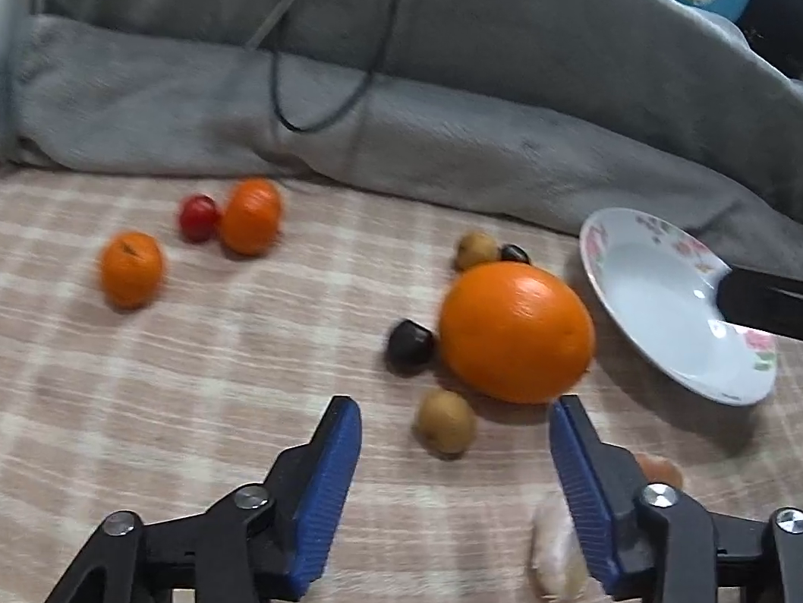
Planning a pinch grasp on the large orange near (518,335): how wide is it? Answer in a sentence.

The large orange near (518,335) measures 71 mm across.

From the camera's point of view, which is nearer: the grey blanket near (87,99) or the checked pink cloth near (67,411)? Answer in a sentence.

Checking the grey blanket near (87,99) against the checked pink cloth near (67,411), the one with less depth is the checked pink cloth.

